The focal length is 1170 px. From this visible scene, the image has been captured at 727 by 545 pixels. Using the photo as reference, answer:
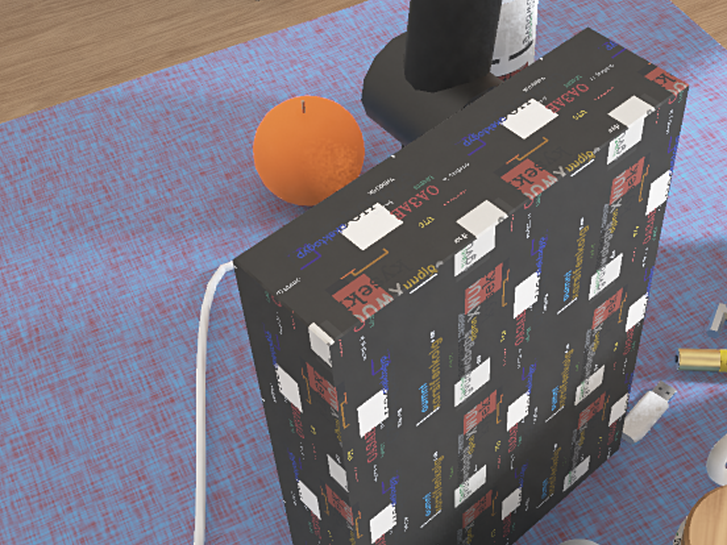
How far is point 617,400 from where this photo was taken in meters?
0.655

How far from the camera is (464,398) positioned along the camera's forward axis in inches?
20.24

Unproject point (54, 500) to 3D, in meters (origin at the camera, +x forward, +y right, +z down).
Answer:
(0.708, -0.186, 0.137)

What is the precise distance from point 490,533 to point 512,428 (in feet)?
0.297

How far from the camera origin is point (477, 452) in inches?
21.99

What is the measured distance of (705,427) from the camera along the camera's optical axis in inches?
28.14

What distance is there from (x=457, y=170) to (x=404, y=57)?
18.5 cm

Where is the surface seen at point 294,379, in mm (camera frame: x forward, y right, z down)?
(462, -27, 42)

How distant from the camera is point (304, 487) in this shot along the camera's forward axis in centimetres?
53.5

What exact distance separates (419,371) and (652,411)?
29.2 centimetres

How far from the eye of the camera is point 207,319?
788mm

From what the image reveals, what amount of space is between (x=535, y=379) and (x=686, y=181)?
1.163ft

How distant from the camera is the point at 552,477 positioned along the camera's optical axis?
653 mm

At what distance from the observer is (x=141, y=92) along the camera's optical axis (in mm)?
955

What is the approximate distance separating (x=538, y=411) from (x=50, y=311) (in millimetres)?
378

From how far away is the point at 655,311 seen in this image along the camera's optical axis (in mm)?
776

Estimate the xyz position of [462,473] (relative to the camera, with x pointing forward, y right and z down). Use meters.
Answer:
(0.561, 0.048, 0.096)
